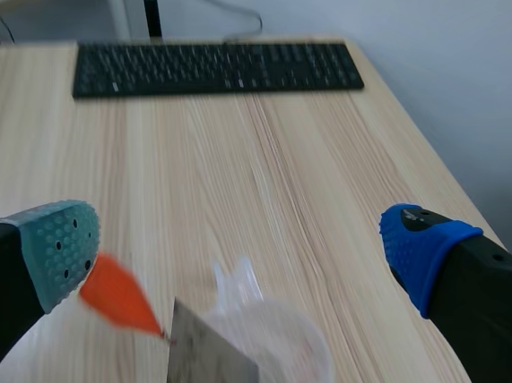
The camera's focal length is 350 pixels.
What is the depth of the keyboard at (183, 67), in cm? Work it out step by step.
Actual size: about 40.7 cm
Edge pixels: (75, 71), (353, 63)
Apparent size = sqrt((353 - 75)^2 + (71 - 63)^2) = 278 px
Depth = focal length * actual size / apparent size = 350 * 40.7 / 278 = 51.2 cm
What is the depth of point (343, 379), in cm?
29.0
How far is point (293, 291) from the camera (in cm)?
33.3
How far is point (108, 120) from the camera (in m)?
0.44
